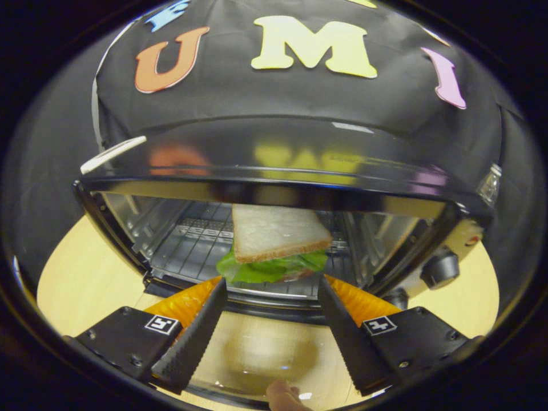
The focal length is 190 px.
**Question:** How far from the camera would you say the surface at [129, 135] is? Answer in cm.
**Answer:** 48.1

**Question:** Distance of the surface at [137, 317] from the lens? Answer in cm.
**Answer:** 6.1

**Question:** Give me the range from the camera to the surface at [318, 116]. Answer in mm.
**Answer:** 439

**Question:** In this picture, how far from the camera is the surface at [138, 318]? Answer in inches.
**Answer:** 2.4

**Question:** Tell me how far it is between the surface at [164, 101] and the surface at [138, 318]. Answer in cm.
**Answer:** 63.3

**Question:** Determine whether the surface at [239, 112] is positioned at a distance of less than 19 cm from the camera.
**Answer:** No

